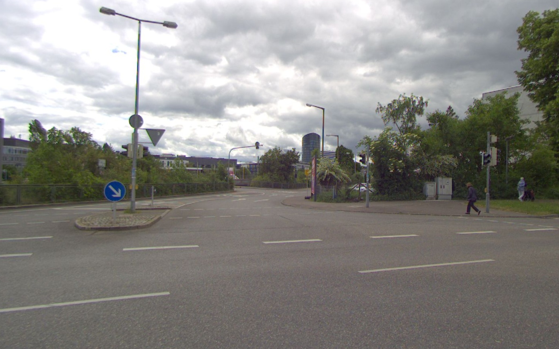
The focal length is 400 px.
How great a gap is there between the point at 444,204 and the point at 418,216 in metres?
5.65

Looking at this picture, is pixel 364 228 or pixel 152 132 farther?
pixel 152 132

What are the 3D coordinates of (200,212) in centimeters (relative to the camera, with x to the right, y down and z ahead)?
(-333, 156, 1682)

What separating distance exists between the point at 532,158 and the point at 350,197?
17.5 metres

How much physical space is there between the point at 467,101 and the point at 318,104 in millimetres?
15833

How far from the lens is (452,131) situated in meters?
28.2

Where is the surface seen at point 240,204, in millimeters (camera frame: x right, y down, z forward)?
(-2234, 1660, 22842)

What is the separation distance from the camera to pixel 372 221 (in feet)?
45.9

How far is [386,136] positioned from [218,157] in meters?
32.3

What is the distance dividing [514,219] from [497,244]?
7.74 metres

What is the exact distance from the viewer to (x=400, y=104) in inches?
1007

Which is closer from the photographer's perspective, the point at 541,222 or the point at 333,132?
the point at 541,222

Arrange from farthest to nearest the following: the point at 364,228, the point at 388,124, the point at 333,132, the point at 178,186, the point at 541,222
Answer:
the point at 333,132 → the point at 178,186 → the point at 388,124 → the point at 541,222 → the point at 364,228

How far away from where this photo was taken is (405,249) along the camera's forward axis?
817 cm

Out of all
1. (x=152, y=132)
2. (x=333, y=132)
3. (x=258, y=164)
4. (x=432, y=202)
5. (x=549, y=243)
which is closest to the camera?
(x=549, y=243)

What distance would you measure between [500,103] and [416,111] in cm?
1085

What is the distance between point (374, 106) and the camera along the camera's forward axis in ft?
89.8

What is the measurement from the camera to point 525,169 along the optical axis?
3024 cm

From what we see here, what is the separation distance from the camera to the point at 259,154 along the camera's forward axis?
77.0m

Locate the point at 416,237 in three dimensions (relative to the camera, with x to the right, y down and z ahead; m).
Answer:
(3.49, 1.54, 10.01)

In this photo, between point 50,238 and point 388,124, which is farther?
point 388,124

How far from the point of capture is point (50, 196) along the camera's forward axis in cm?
2412

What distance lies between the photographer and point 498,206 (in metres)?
20.2
